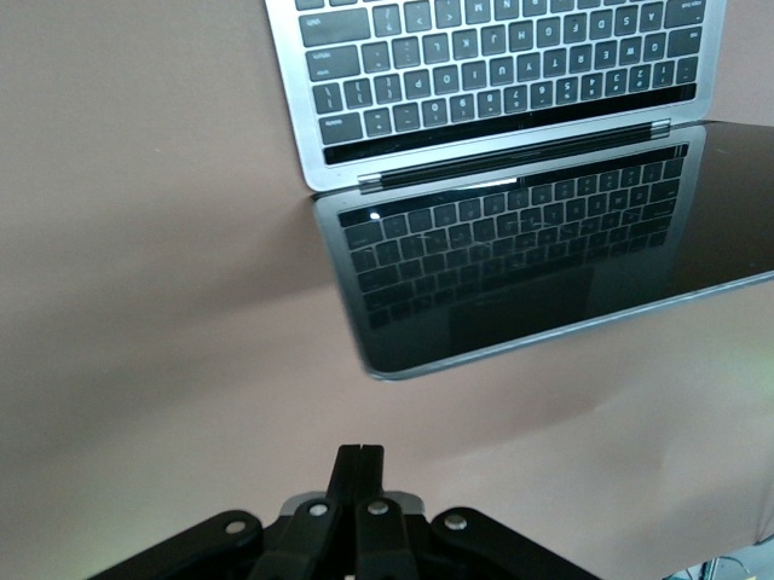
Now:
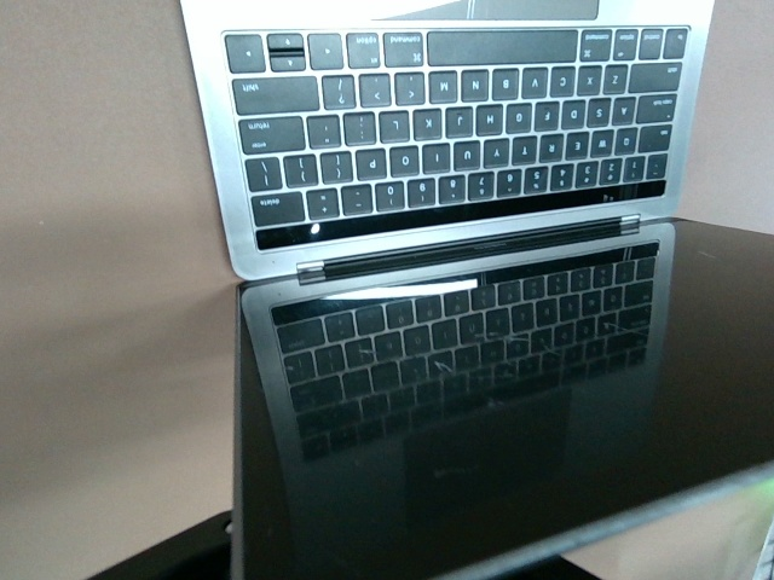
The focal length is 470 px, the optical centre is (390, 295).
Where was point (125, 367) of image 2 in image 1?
[224, 271]
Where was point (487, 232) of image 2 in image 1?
[523, 142]
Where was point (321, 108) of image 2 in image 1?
[372, 36]
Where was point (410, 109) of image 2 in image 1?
[449, 31]
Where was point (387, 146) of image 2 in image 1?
[430, 67]
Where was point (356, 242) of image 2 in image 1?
[407, 155]
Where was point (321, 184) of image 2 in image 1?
[375, 104]
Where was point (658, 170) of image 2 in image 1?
[688, 74]
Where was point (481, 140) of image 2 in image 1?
[514, 56]
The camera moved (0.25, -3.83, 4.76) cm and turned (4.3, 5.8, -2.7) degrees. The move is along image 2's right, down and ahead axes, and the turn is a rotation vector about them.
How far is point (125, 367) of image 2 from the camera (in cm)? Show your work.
In image 1: (224, 271)
Lens distortion: small
Without the rotation = (224, 271) rotated by (-4.3, -5.8, 2.7) degrees = (169, 297)
Shift in y = 297 - 367 = -70 px
Pixels from centre = 297 - 295 = 2 px
Depth = (focal length · move down - pixels from centre · move ahead) / shift = (470 · (-3.83) - 2 · 4.76) / (-70) = (-1800.1 - 9.52) / (-70) = -1809.62 / (-70) = 25.9 cm
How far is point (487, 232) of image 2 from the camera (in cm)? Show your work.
In image 1: (523, 142)
Lens distortion: small
Without the rotation = (523, 142) rotated by (-4.3, -5.8, 2.7) degrees = (477, 188)
Shift in y = 188 - 232 = -44 px
Pixels from centre = 188 - 295 = -107 px
Depth = (focal length · move down - pixels from centre · move ahead) / shift = (470 · (-3.83) - (-107) · 4.76) / (-44) = (-1800.1 - (-509.32)) / (-44) = -1290.78 / (-44) = 29.3 cm
